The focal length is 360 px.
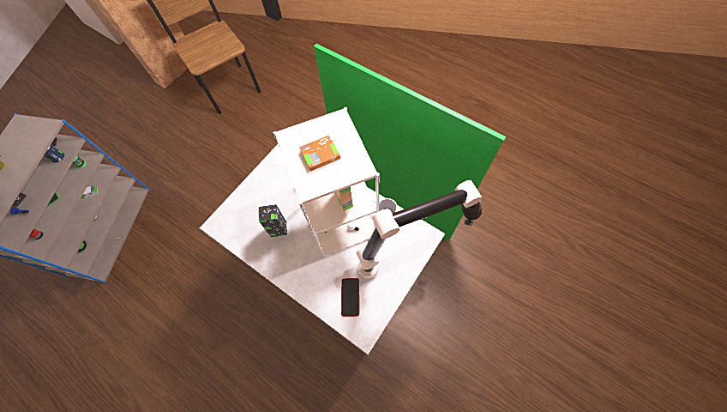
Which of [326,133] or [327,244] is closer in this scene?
[326,133]

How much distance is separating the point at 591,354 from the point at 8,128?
3.581 metres

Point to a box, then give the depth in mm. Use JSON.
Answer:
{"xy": [273, 221], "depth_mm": 1443}

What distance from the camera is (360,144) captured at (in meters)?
1.133

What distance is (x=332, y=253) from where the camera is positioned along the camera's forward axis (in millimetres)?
1545

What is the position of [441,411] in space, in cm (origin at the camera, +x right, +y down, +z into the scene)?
(44.5, 117.8, 205.8)

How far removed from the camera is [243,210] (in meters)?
1.653

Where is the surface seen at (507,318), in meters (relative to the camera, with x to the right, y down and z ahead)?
(0.910, 0.705, 2.260)

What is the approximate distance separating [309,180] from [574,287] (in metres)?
2.061

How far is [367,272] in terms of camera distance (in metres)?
1.476

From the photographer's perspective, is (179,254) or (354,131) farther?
(179,254)

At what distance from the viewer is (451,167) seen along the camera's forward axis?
5.785 feet

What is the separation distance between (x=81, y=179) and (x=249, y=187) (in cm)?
128.9

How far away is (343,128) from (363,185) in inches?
11.02

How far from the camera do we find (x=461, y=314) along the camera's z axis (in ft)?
7.476

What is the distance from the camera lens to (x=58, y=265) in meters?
2.147

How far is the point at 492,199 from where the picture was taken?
2.609 meters

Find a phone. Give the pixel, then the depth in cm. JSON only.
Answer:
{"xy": [350, 297], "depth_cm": 146.2}

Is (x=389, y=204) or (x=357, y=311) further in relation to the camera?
(x=389, y=204)
